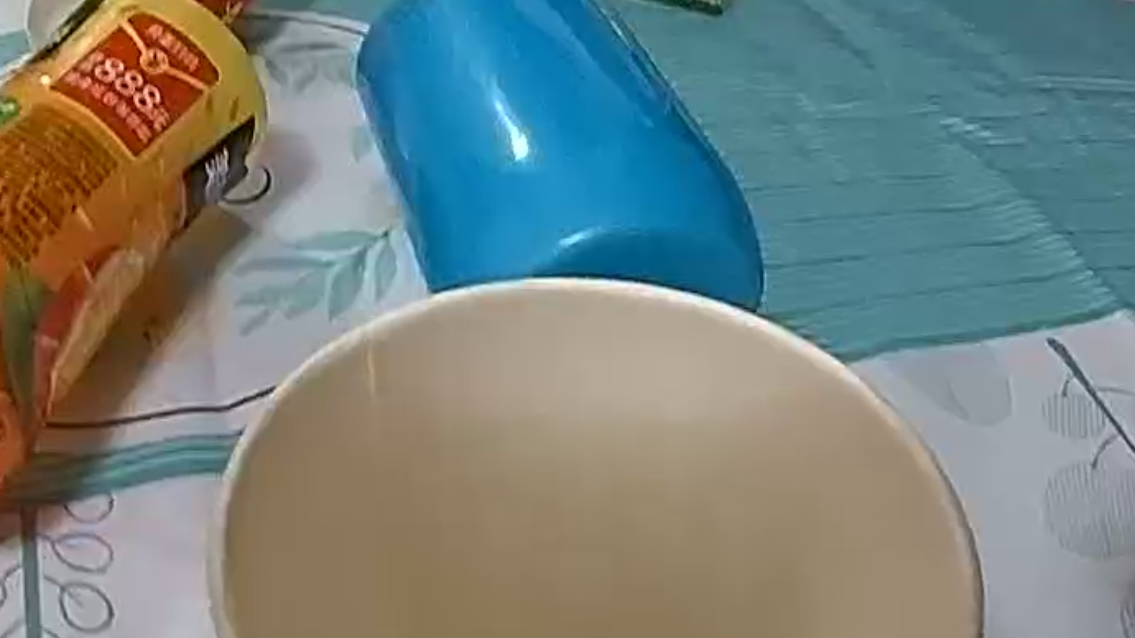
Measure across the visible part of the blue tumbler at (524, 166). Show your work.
Physical size ≈ 6.4 cm
Edges: (402, 209), (686, 110)
Size in pixels = √((686 - 402)² + (209 - 110)²) = 301 px
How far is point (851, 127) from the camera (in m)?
0.310
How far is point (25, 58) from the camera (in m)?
0.301
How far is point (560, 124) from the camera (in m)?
0.193
